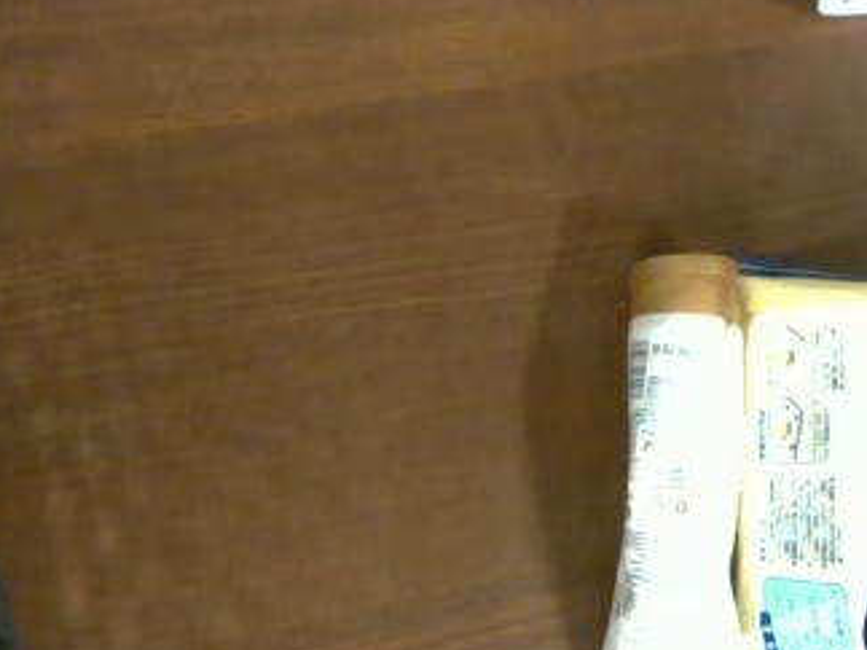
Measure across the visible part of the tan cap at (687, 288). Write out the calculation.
Real size: about 4.4 cm
Opposite edges: (632, 288), (736, 288)
Apparent size = 736 - 632 = 104 px
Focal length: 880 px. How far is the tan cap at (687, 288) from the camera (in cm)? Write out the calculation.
Distance from the camera = focal length * real size / apparent size = 880 * 4.4 / 104 = 37.2 cm
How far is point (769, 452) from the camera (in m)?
0.364
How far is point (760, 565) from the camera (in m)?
0.362
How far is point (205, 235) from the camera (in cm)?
41.3
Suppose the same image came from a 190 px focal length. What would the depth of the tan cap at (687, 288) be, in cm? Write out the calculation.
Distance from the camera = focal length * real size / apparent size = 190 * 4.4 / 104 = 8.0 cm
